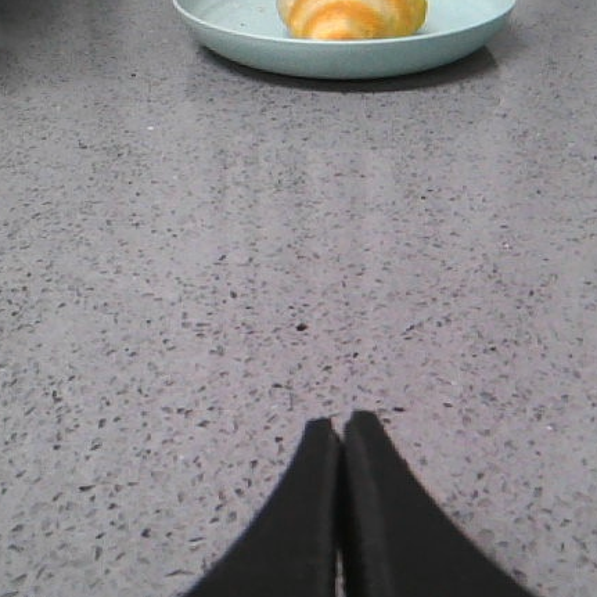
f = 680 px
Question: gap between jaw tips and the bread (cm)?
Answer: approx 29.1 centimeters

